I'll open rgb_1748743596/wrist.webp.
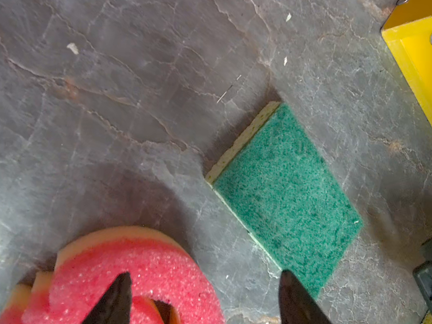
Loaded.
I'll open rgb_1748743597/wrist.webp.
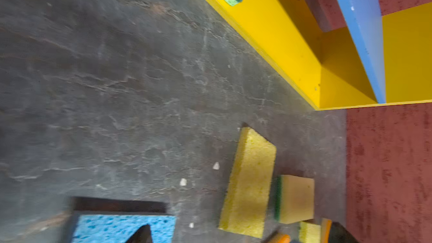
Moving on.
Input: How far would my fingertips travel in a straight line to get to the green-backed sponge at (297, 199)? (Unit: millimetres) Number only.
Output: 312
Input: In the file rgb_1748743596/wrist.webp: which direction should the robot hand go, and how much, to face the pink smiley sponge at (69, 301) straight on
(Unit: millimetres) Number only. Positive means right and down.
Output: [-52, 15]
